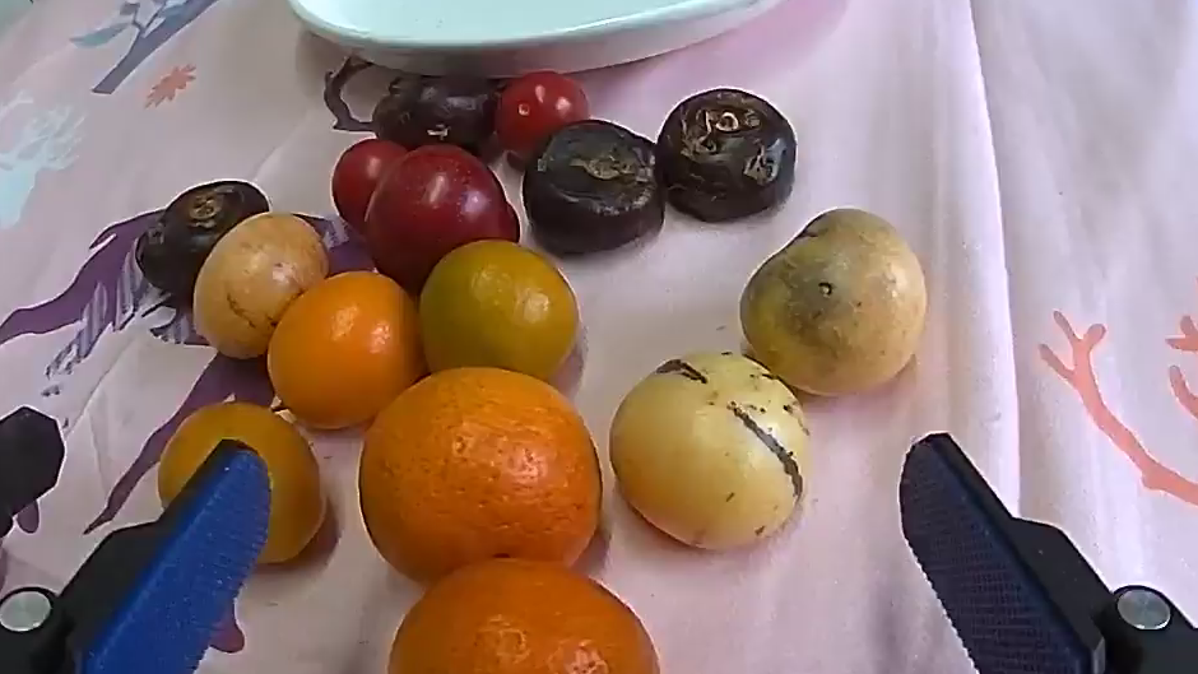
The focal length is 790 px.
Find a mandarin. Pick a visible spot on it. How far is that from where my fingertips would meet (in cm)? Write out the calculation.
Where the fingertips would meet: pixel (596, 440), depth ~ 12.9 cm
Mandarin: pixel (473, 468), depth ~ 13.2 cm
Forward = object depth - fingertip depth = 13.2 - 12.9 = 0.3 cm
Right of the fingertips ~ -2.1 cm
Down from the fingertips ~ 0.6 cm
Straight-line distance = sqrt(forward**2 + right**2 + down**2) = sqrt(0.3**2 + (-2.1)**2 + 0.6**2) = 2.2 cm
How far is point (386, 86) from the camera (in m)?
0.31
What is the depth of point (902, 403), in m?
0.17
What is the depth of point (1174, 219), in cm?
18.4
